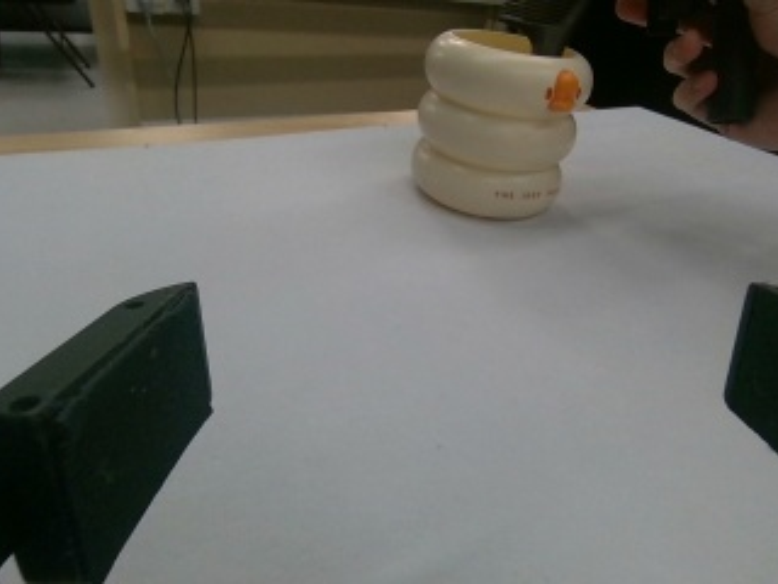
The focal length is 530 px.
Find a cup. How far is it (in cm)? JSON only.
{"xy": [502, 100], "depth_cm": 29.2}
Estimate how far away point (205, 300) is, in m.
0.228
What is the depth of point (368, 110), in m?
1.657
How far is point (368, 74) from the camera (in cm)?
159.8
